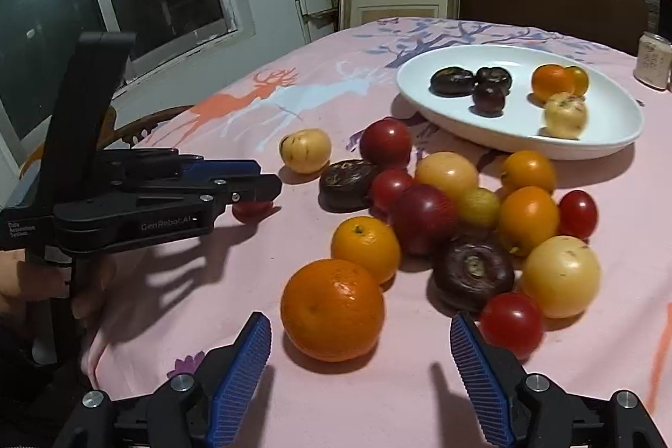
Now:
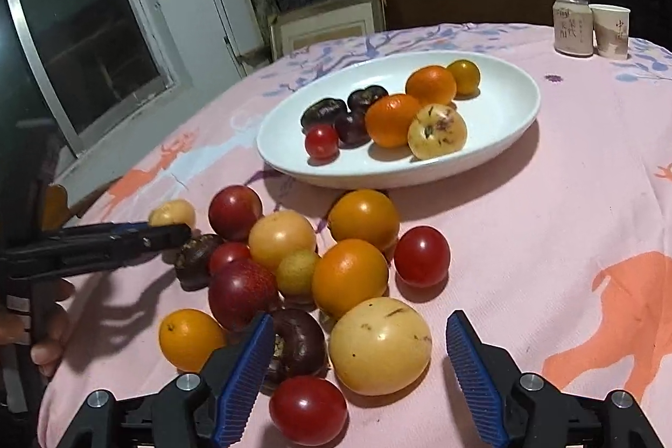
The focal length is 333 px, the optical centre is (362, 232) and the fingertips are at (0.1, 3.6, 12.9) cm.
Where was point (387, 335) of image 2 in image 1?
[583, 262]
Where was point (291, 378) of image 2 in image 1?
[499, 294]
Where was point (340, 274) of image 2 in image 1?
[528, 213]
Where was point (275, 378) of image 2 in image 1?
[475, 294]
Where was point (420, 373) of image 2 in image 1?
[589, 303]
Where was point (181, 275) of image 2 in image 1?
[331, 195]
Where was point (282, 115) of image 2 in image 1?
[411, 72]
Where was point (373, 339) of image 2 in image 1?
[576, 264]
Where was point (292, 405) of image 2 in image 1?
[506, 316]
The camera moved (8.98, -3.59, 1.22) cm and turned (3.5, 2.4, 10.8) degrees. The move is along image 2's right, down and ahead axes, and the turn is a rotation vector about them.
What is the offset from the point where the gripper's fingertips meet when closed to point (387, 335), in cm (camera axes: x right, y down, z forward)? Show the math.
In image 1: (583, 262)
Lens distortion: too large to triangulate
Depth by eye ~ 12.0 cm
Right of the camera = (x - centre x) * depth / focal length = (387 - 362) * 12.0 / 333 = 0.9 cm
Down from the camera = (y - centre y) * depth / focal length = (335 - 232) * 12.0 / 333 = 3.7 cm
Offset = (right, down, depth) - fingertips = (0.9, 3.7, 12.0) - (0.1, 3.6, 12.9) = (0.8, 0.1, -0.9) cm
If I closed now, would that point be between the fingertips? yes
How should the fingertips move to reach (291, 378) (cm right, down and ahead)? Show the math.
In image 1: (499, 294)
Lens distortion: too large to triangulate
Depth by eye ~ 12.4 cm
Right of the camera ~ -2.9 cm
Down from the camera ~ 5.9 cm
Offset = (right, down, depth) - fingertips = (-2.9, 5.9, 12.4) - (0.1, 3.6, 12.9) = (-3.0, 2.3, -0.5) cm
If I closed now, would that point be between the fingertips? no
